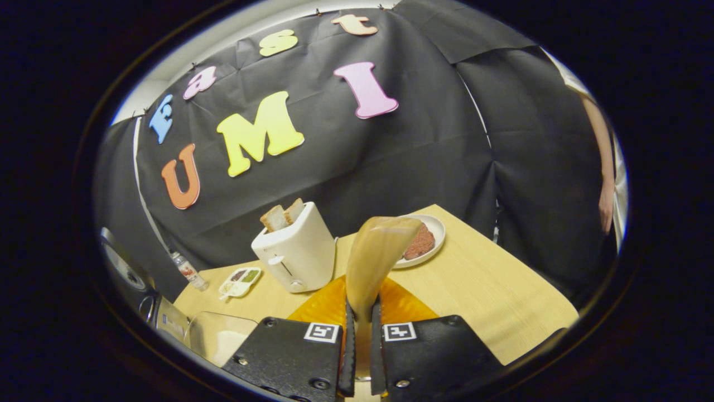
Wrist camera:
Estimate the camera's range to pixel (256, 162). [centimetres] About 58.4 centimetres.
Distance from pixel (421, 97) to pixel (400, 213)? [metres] About 0.539 metres.
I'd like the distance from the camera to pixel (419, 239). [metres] About 0.376 metres.
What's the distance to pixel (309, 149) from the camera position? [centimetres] About 58.9 centimetres.
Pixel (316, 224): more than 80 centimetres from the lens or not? No.
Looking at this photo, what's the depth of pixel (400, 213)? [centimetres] About 66.6 centimetres.
